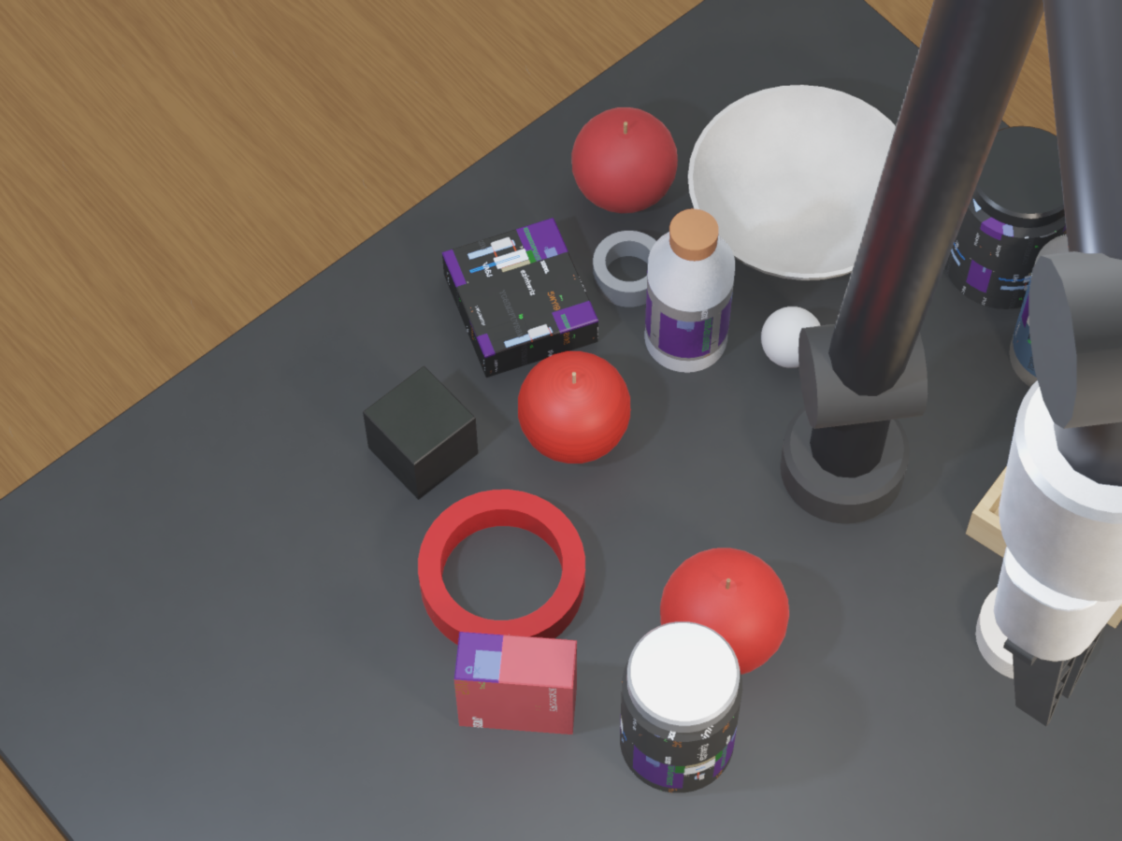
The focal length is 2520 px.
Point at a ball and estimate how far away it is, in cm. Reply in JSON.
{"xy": [785, 334], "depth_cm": 161.5}
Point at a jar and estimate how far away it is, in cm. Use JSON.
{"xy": [680, 706], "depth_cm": 141.6}
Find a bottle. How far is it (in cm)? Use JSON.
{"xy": [689, 293], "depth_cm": 156.3}
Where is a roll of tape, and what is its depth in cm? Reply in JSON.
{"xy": [616, 250], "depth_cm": 167.8}
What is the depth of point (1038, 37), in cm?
260.6
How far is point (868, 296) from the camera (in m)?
1.349
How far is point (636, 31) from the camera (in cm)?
261.2
